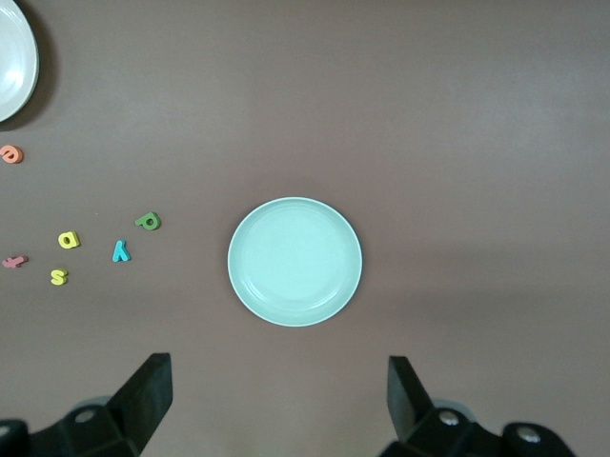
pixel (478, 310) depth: 0.583 m
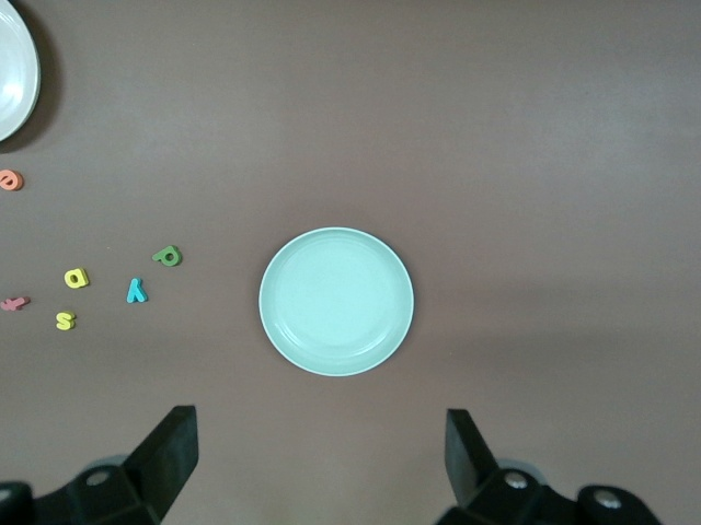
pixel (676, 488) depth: 0.616 m
